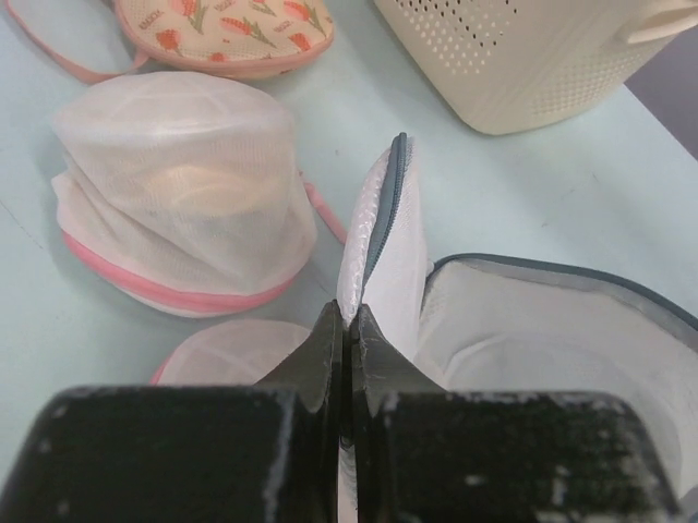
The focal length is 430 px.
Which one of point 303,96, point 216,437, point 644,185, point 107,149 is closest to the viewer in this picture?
point 216,437

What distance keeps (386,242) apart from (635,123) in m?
0.53

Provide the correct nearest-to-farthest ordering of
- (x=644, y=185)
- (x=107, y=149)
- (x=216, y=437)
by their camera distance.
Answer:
(x=216, y=437) < (x=107, y=149) < (x=644, y=185)

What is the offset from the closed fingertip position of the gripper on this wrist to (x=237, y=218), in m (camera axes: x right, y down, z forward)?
(-0.078, -0.049, 0.143)

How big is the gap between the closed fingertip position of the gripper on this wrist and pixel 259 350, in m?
0.11

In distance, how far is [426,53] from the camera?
1.407 feet

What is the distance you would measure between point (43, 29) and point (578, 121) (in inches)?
21.30

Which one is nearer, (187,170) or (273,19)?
(187,170)

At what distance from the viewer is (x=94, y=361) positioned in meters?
0.27

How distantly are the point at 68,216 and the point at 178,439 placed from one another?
0.29 metres

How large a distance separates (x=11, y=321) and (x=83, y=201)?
0.298 feet

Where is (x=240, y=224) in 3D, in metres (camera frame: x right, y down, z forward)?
(-0.077, -0.027, 0.293)

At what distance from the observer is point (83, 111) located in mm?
257

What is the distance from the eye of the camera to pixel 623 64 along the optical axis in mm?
394

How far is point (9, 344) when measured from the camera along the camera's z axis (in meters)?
0.27

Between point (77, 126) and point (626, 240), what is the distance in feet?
1.60

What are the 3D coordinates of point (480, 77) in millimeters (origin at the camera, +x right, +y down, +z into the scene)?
(117, -172, 390)

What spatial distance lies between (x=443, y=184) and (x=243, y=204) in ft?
0.65

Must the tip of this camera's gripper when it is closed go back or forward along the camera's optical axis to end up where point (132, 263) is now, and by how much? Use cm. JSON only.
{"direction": "forward", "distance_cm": 10.9}

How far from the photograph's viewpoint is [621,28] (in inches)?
12.71

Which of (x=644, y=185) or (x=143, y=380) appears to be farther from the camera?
(x=644, y=185)

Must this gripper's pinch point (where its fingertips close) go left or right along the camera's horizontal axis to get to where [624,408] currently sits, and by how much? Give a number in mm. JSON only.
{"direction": "right", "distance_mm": 24}

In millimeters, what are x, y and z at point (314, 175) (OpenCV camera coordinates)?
(-33, -77, 371)

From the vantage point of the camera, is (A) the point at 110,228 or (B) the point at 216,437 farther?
(A) the point at 110,228

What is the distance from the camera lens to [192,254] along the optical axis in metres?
0.27

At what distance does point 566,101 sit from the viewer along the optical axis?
41.6 cm

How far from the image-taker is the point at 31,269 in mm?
286
